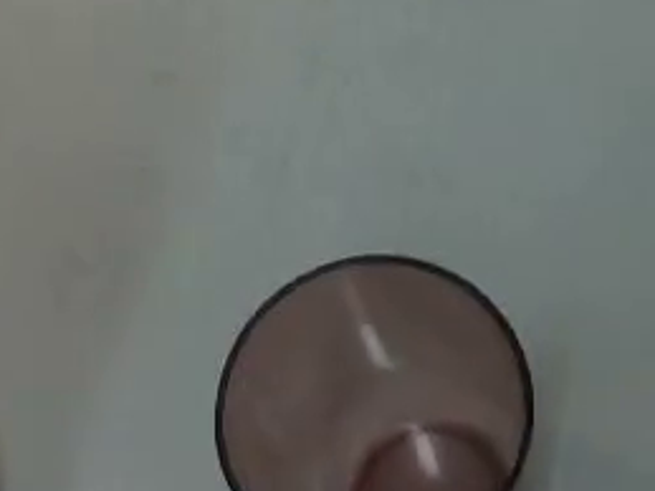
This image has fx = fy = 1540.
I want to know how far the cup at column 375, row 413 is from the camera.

~41.5 centimetres.

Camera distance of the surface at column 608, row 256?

~43.3 centimetres.

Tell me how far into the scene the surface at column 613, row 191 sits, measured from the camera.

~44.1 centimetres.

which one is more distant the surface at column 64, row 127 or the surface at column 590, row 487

The surface at column 64, row 127.

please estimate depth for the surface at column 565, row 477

~41.1 centimetres.

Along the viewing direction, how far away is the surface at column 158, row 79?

~48.3 centimetres.

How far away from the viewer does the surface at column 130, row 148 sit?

~47.5 centimetres.

